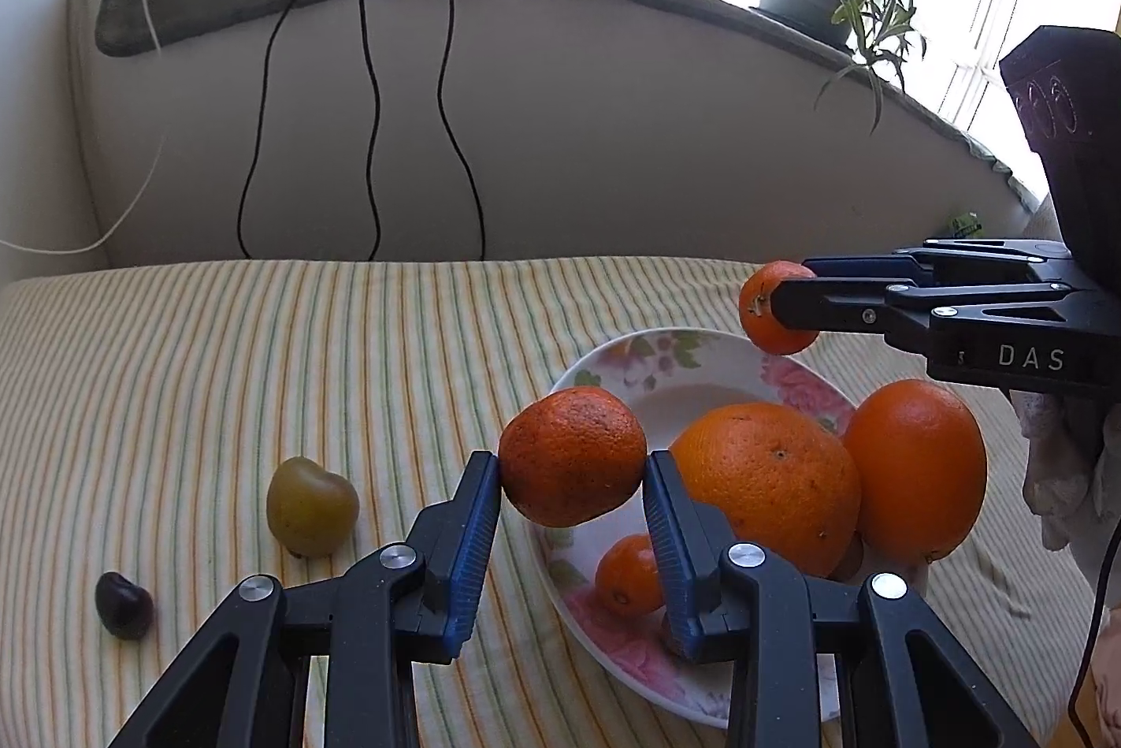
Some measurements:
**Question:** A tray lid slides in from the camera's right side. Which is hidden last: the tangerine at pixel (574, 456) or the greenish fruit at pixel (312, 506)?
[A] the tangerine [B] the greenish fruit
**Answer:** [B]

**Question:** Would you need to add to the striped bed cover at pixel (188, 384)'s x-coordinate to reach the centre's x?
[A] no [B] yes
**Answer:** [B]

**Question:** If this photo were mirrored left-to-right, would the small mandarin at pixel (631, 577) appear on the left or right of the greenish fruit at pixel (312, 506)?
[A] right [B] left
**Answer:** [B]

